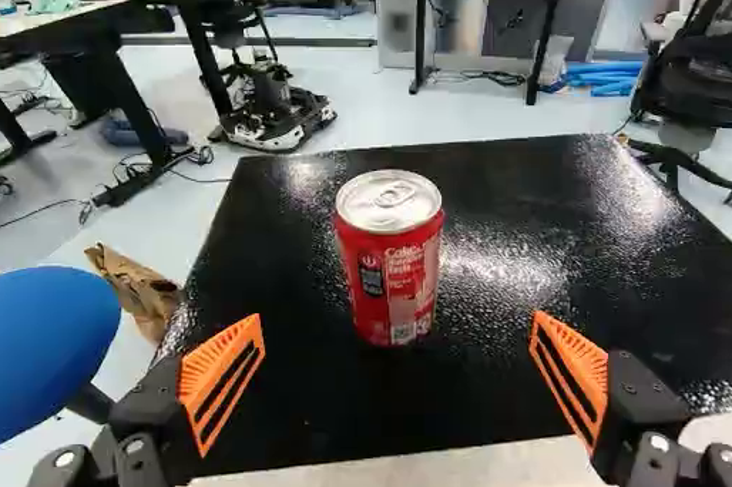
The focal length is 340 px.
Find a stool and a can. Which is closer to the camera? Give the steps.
Stool: pixel (10, 363), depth ≈ 44.8 cm
Can: pixel (390, 264), depth ≈ 17.4 cm
Depths: 17.4 < 44.8
Closer to the camera: can
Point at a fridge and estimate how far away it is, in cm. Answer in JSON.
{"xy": [503, 212], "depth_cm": 32.7}
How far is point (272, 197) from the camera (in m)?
0.35
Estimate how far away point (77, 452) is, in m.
0.10
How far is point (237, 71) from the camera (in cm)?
263.8
